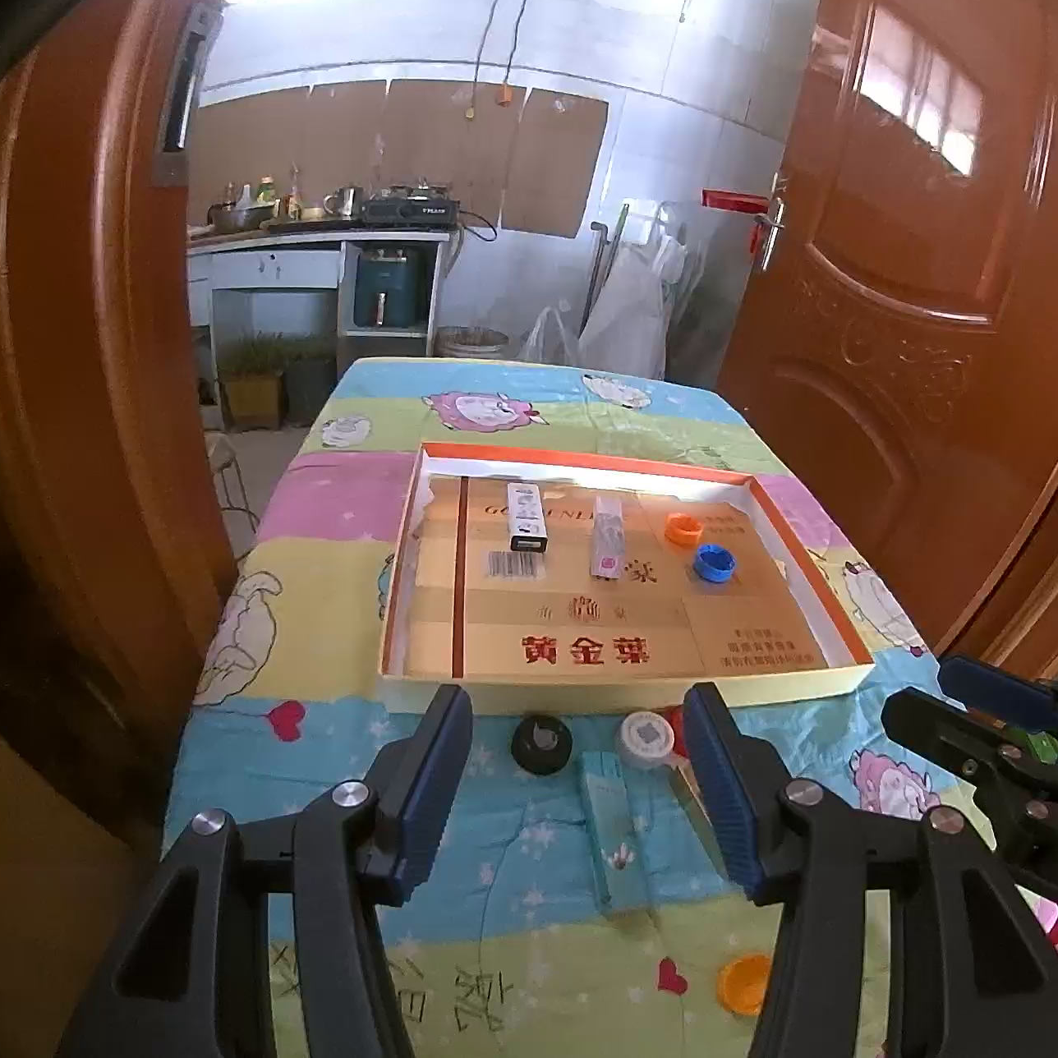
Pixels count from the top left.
the black cap at x=542, y=741 distance from lens ... 237 millimetres.
the white cap at x=647, y=741 range from camera ... 246 millimetres.
the black cap at x=542, y=741 measured width ... 30 millimetres.
true distance the black cap at x=542, y=741 to the white cap at x=647, y=741 ... 54 millimetres.
